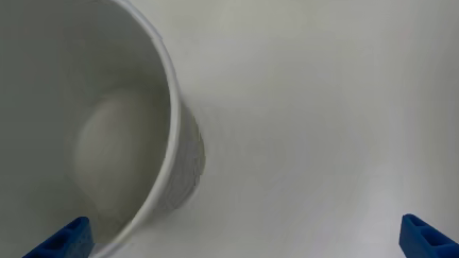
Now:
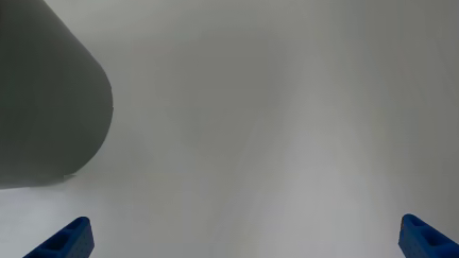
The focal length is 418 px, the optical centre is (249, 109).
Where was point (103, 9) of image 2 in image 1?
[211, 69]
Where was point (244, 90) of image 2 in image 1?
[326, 178]
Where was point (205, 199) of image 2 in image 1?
out of view
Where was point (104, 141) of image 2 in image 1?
[192, 195]
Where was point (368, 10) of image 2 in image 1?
[455, 127]
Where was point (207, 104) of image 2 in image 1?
[290, 183]
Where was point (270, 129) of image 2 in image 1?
[342, 220]
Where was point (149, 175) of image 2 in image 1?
[226, 236]
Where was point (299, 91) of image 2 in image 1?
[375, 191]
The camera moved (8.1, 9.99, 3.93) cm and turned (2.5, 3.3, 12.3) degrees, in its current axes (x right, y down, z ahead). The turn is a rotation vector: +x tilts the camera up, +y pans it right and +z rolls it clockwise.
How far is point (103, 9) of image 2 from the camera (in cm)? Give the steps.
Match in image 1: (211, 69)
Lens distortion: small
Without the rotation = (211, 69) rotated by (-2.5, -3.3, -12.3) degrees = (181, 99)
Shift in y = 99 − 9 = 90 px
Pixels from centre = 99 − 109 = -10 px
Depth = (focal length × move down − pixels from centre × move ahead) / shift = (418 × 9.99 − (-10) × 3.93) / 90 = (4175.82 − (-39.3)) / 90 = 4215.12 / 90 = 46.8 cm
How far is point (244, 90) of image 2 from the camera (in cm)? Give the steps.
Match in image 1: (326, 178)
Lens distortion: small
Without the rotation = (326, 178) rotated by (-2.5, -3.3, -12.3) degrees = (317, 181)
Shift in y = 181 − 90 = 91 px
Pixels from centre = 181 − 109 = 72 px
Depth = (focal length × move down − pixels from centre × move ahead) / shift = (418 × 9.99 − 72 × 3.93) / 91 = (4175.82 − 282.96) / 91 = 3892.86 / 91 = 42.8 cm
